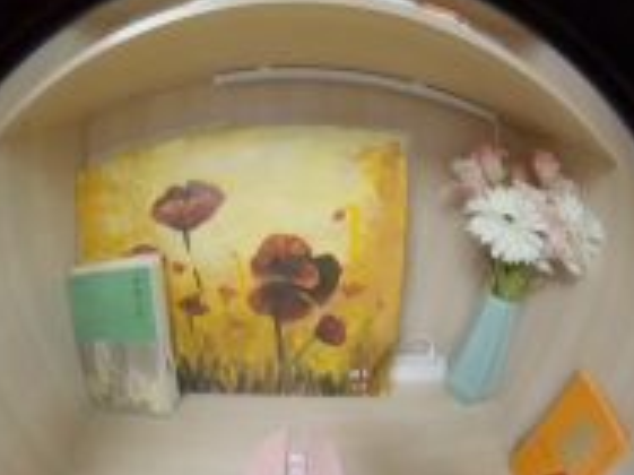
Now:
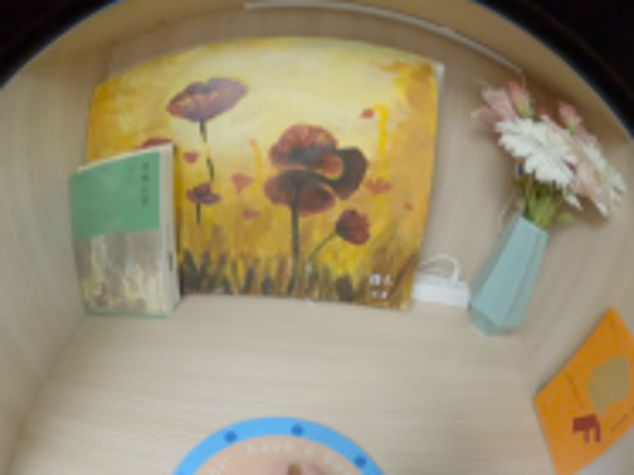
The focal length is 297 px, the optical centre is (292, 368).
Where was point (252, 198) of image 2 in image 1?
[238, 309]
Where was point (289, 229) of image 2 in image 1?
[273, 336]
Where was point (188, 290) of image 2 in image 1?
[186, 389]
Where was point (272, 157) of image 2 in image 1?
[253, 269]
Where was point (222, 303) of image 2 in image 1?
[218, 401]
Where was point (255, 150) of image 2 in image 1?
[237, 262]
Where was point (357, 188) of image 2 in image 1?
[333, 293]
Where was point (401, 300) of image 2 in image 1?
[380, 388]
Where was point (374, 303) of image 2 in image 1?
[355, 394]
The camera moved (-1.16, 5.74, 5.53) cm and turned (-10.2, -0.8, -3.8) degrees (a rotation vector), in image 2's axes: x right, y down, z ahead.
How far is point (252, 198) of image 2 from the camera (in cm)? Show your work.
Match in image 1: (238, 309)
Lens distortion: too large to triangulate
Depth by eye ≈ 32.8 cm
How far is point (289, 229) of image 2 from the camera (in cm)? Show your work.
Match in image 1: (273, 336)
Lens distortion: too large to triangulate
Depth by eye ≈ 35.1 cm
